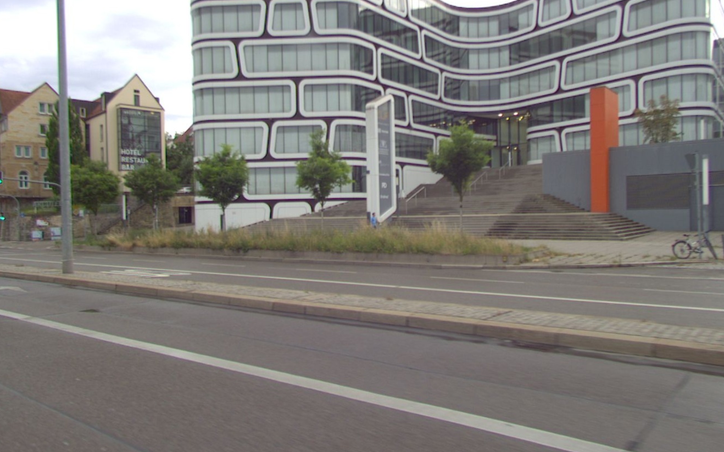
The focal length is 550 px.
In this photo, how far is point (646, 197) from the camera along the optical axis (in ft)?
119

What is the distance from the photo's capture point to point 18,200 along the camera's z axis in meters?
69.9

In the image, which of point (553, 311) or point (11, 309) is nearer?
point (553, 311)

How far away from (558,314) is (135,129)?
2948 inches

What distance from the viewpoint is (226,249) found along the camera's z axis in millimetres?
29565

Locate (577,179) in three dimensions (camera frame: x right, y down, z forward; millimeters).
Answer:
(15106, -3210, 38836)

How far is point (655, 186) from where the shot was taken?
117 ft

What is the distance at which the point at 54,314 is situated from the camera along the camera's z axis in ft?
33.3

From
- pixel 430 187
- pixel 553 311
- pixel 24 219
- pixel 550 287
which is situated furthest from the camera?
pixel 24 219

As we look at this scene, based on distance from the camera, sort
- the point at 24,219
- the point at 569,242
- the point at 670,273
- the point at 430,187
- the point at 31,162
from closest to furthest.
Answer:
1. the point at 670,273
2. the point at 569,242
3. the point at 430,187
4. the point at 24,219
5. the point at 31,162

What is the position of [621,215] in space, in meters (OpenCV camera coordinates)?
(17.38, -0.67, 37.14)

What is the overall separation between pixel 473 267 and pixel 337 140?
30000 mm

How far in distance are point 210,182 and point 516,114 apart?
4093 centimetres

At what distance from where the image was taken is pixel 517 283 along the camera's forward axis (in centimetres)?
1560

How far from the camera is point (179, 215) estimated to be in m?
74.4

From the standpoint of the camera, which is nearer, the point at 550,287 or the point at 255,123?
the point at 550,287

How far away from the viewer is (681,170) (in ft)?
115

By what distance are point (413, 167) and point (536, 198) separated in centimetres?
2023

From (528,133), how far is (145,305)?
55522 millimetres

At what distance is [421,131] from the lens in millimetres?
56810

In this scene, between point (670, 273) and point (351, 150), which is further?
point (351, 150)

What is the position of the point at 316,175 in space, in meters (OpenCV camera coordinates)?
(-2.29, -2.44, 27.26)

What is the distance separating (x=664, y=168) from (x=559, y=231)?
10.3m
